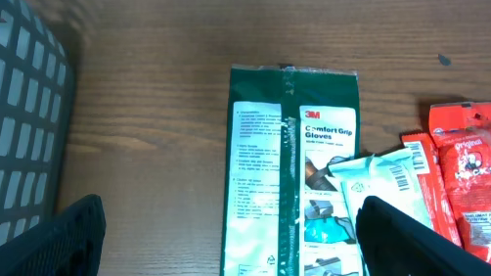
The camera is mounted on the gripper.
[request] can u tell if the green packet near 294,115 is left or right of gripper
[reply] right
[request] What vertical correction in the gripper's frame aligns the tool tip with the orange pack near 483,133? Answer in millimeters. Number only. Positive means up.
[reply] -91
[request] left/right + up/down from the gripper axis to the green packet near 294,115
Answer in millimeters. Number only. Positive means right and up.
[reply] 70, -87
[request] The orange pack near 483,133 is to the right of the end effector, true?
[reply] Yes
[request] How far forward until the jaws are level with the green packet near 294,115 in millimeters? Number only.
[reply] 222
